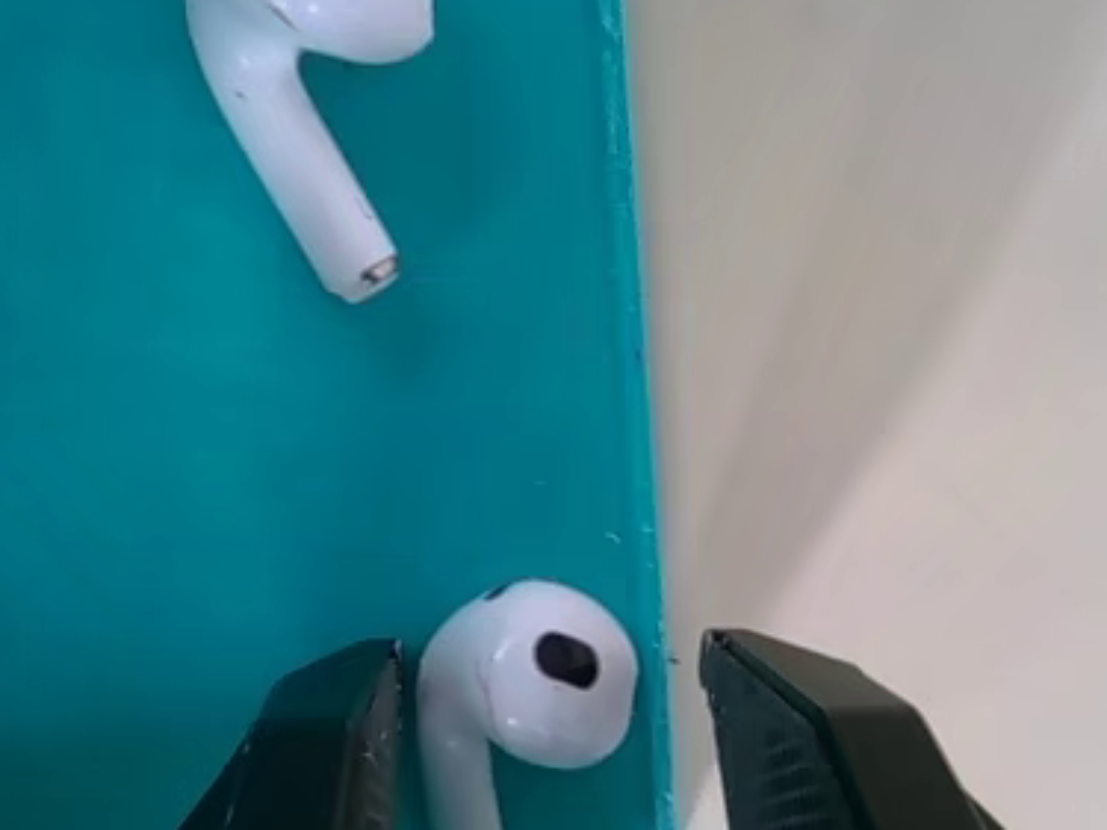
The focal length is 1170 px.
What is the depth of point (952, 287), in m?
0.11
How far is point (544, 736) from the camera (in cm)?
10.2
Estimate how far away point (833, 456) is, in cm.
11.1
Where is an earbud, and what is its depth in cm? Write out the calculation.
Location: (529, 671)
Edge pixels: (429, 818), (595, 600)
Apparent span = √((595 − 429)² + (818 − 600)²) = 274 px
Real span ≈ 2.5 cm
Depth = focal length × real span ÷ apparent span = 1170 × 2.5 ÷ 274 = 10.7 cm
